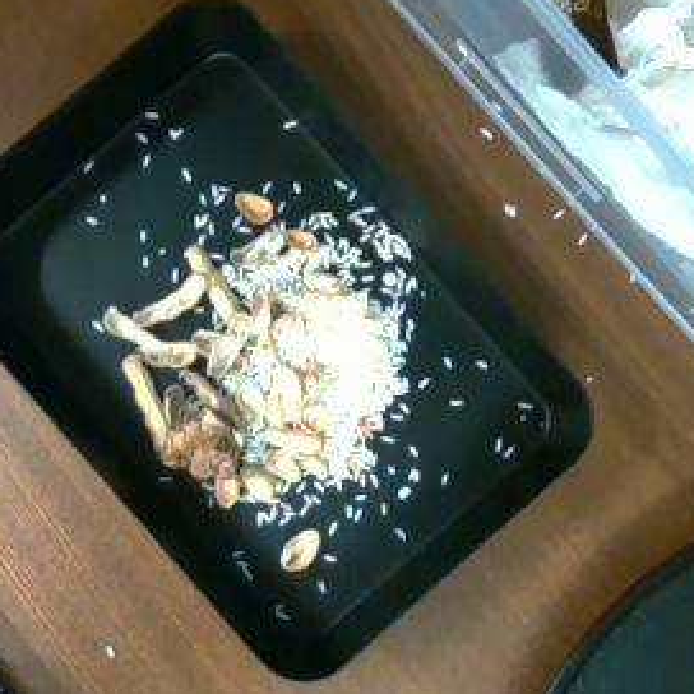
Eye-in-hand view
lens-to-shallow black tray @ <39, 256> distance	41cm
the shallow black tray @ <39, 256>_width	28cm
